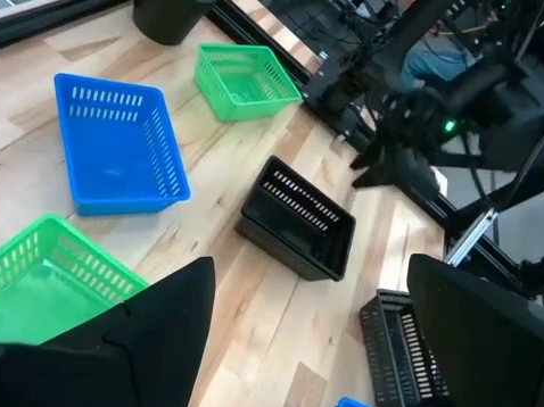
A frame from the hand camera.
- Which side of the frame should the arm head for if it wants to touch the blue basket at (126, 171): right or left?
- left
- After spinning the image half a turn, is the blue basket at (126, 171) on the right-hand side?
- yes
